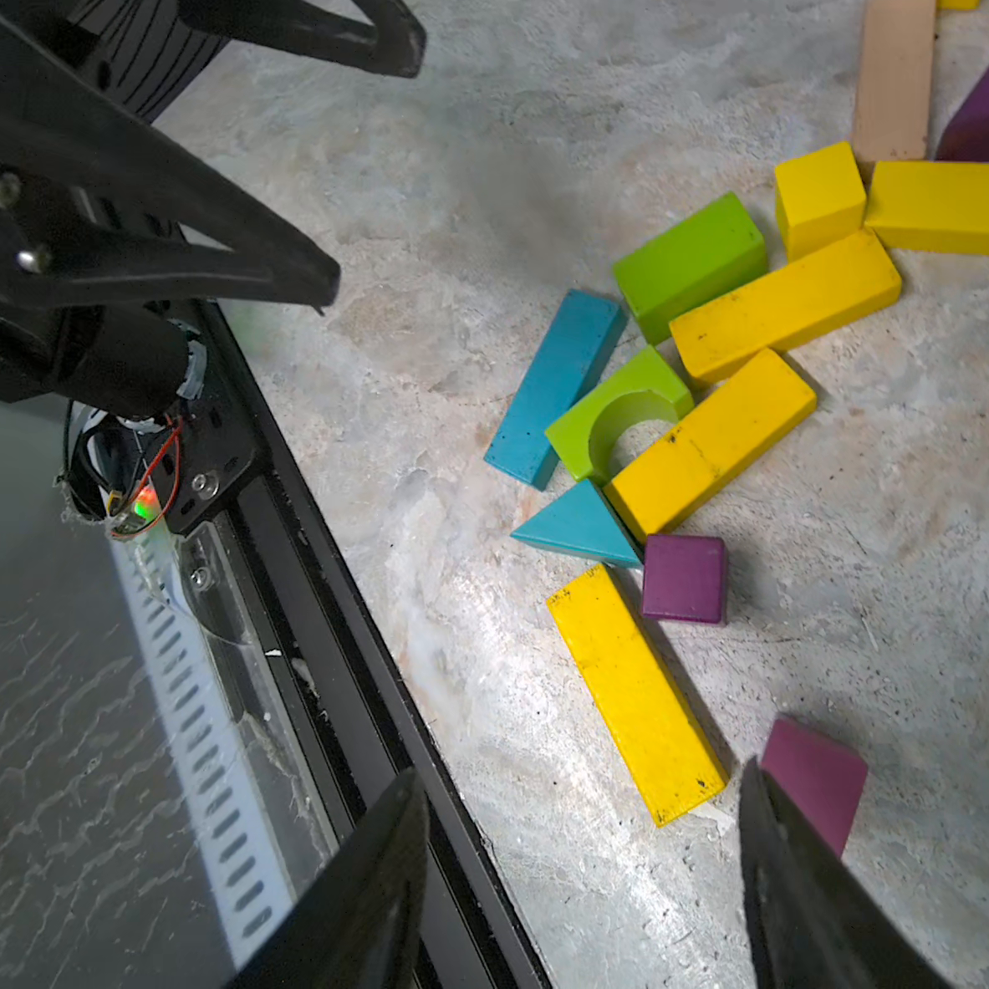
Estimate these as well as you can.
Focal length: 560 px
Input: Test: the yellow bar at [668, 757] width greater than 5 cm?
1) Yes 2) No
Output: 2)
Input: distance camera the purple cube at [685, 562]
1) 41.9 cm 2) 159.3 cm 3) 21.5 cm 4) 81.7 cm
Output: 3)
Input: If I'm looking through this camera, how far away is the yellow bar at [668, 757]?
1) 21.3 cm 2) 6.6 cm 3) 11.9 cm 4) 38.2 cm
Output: 1)
